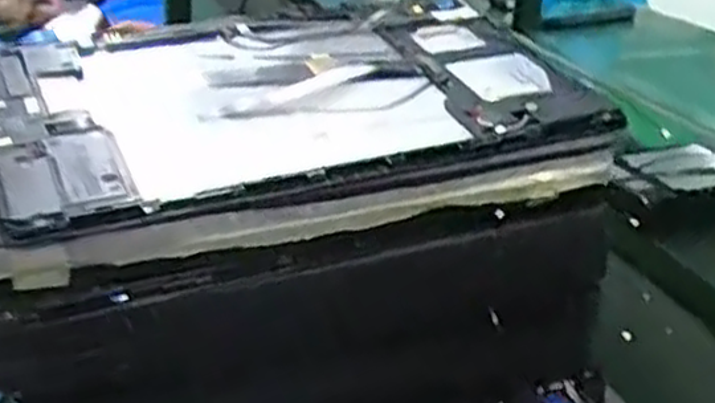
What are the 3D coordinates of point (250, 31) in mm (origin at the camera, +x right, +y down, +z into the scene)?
(-51, -82, 458)

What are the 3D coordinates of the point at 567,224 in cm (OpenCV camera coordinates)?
(8.5, 0.9, 38.7)

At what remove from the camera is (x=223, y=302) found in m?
0.342

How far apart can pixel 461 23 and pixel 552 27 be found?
189.4 centimetres

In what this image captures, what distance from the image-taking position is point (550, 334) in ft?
1.418

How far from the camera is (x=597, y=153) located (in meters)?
0.378

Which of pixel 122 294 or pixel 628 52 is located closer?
pixel 122 294

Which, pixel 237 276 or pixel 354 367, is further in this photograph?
pixel 354 367

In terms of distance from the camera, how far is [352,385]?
0.409 meters

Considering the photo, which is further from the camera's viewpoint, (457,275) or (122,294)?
(457,275)

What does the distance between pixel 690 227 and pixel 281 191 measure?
100.8 centimetres

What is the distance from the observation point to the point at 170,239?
1.069 feet

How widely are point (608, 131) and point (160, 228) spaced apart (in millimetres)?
179

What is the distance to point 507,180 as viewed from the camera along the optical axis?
365 mm

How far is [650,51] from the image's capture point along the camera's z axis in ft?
7.905

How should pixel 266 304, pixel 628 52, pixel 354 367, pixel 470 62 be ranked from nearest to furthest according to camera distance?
pixel 266 304 → pixel 354 367 → pixel 470 62 → pixel 628 52

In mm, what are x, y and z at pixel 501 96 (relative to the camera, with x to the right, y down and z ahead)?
(61, -44, 402)

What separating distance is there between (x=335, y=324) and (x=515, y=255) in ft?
0.257

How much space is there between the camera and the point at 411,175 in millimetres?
351

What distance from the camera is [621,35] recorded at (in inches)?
94.22

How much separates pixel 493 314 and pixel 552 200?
0.208 feet

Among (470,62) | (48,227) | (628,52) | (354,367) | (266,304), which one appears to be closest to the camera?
(48,227)

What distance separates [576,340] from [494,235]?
98 mm
